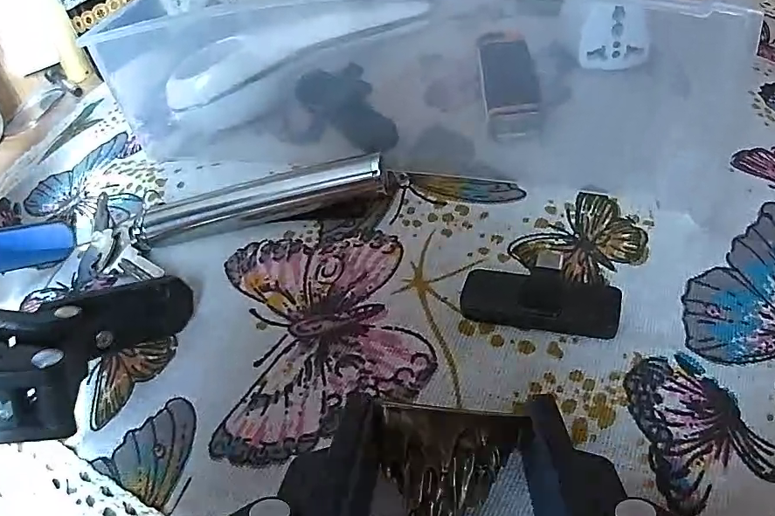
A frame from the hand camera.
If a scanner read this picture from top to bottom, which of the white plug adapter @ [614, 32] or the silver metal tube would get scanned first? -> The white plug adapter.
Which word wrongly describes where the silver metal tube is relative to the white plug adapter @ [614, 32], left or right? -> Right.
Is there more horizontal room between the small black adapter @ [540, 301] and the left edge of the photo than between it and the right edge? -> Yes.
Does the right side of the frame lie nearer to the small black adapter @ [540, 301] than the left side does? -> Yes.
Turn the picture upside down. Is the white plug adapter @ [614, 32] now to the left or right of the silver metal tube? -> Left.
